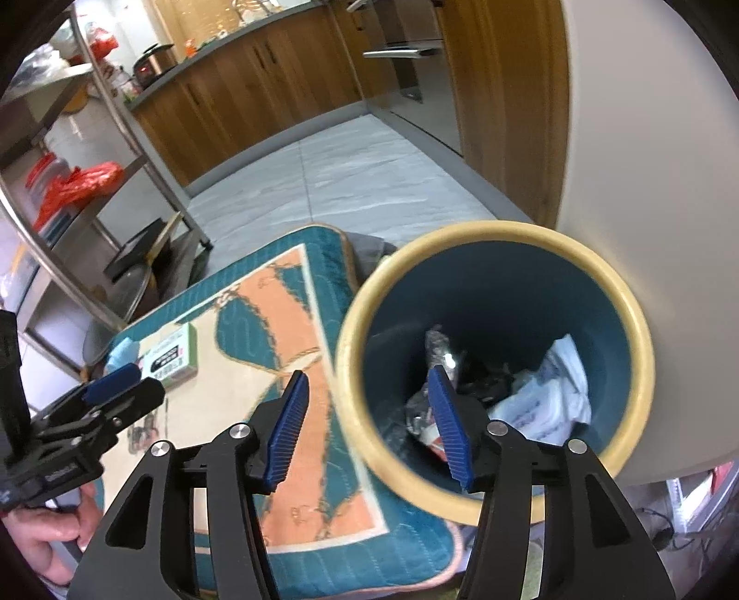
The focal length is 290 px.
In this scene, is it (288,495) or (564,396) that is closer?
(288,495)

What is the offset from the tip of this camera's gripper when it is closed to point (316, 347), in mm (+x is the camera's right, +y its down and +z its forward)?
(-52, 3, 133)

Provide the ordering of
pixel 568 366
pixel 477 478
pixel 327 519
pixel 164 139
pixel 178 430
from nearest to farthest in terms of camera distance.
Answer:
pixel 477 478 < pixel 327 519 < pixel 568 366 < pixel 178 430 < pixel 164 139

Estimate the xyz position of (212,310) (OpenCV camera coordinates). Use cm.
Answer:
(-21.9, 0.7, 35.1)

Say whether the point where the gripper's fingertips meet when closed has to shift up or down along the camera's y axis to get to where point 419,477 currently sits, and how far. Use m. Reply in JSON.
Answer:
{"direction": "down", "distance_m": 0.072}

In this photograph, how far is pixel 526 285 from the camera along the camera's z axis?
270mm

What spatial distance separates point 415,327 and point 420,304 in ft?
0.09

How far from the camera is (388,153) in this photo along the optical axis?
97.3cm

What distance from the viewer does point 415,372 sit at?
0.34 meters

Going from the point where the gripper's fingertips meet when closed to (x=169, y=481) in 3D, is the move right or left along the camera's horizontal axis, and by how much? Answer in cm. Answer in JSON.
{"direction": "left", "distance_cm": 5.4}

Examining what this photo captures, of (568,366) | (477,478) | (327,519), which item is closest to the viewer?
(477,478)

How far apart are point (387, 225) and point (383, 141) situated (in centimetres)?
60.5

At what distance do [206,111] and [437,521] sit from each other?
1.79 m

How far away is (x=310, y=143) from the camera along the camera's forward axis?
1297mm

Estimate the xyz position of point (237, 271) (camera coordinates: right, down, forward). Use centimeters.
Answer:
(-19.1, -4.9, 37.6)

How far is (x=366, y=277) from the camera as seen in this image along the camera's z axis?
0.42 m

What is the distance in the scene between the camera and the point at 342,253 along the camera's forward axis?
382 mm

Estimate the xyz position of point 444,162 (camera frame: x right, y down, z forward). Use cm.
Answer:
(22.6, -43.5, 76.7)

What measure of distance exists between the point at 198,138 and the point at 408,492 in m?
1.78

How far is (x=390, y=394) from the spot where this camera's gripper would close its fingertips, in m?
0.15

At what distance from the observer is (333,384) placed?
23.4 cm

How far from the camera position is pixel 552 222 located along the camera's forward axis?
0.40 meters

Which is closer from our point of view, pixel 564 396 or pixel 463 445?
pixel 463 445

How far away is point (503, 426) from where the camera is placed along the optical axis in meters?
0.07

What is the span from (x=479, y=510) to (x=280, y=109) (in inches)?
67.36

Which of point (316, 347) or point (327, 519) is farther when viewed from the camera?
point (316, 347)

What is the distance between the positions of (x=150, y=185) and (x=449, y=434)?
1.67 metres
